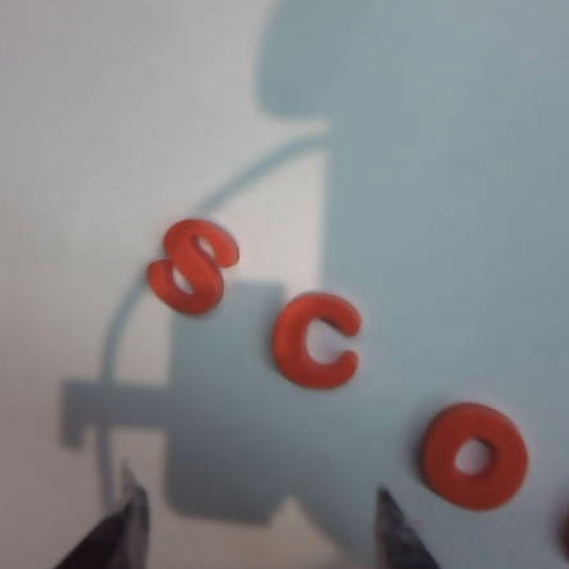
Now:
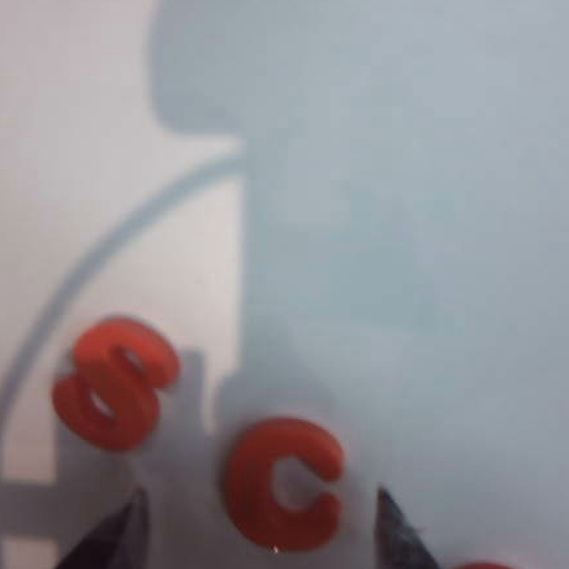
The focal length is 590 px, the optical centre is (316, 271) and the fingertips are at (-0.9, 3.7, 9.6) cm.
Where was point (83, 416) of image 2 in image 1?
[168, 288]
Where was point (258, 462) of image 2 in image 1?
[297, 322]
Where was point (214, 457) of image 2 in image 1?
[263, 322]
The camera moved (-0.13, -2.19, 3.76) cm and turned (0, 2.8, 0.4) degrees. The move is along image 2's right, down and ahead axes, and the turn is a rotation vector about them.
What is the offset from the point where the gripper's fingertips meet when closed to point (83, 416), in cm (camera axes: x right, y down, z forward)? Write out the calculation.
Match in image 1: (168, 288)
Lens distortion: small
Without the rotation = (168, 288) rotated by (0, -2.8, -0.4) degrees = (137, 289)
Parallax in y = 289 - 416 = -127 px
Pixels from centre = 289 - 271 = 18 px
Depth = (focal length · move down - pixels from centre · move ahead) / parallax = (590 · (-2.19) - 18 · 3.76) / (-127) = (-1292.1 - 67.68) / (-127) = -1359.78 / (-127) = 10.7 cm
Right of the camera = (x - centre x) · depth / focal length = (83 - 316) · 10.7 / 590 = -4.2 cm
Down from the camera = (y - centre y) · depth / focal length = (416 - 271) · 10.7 / 590 = 2.6 cm
From the fingertips = (right, down, depth) - fingertips = (-4.2, 2.6, 10.7) - (-0.9, 3.7, 9.6) = (-3.3, -1.1, 1.1) cm
Between the fingers? maybe
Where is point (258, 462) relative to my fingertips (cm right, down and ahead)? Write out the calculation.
Match in image 1: (297, 322)
Lens distortion: small
Without the rotation = (297, 322) rotated by (0, -2.8, -0.4) degrees = (268, 322)
Parallax in y = 322 - 462 = -140 px
Pixels from centre = 322 - 271 = 51 px
Depth = (focal length · move down - pixels from centre · move ahead) / parallax = (590 · (-2.19) - 51 · 3.76) / (-140) = (-1292.1 - 191.76) / (-140) = -1483.86 / (-140) = 10.6 cm
Right of the camera = (x - centre x) · depth / focal length = (258 - 316) · 10.6 / 590 = -1.0 cm
Down from the camera = (y - centre y) · depth / focal length = (462 - 271) · 10.6 / 590 = 3.4 cm
From the fingertips = (right, down, depth) - fingertips = (-1.0, 3.4, 10.6) - (-0.9, 3.7, 9.6) = (-0.1, -0.3, 1.0) cm
Between the fingers? maybe
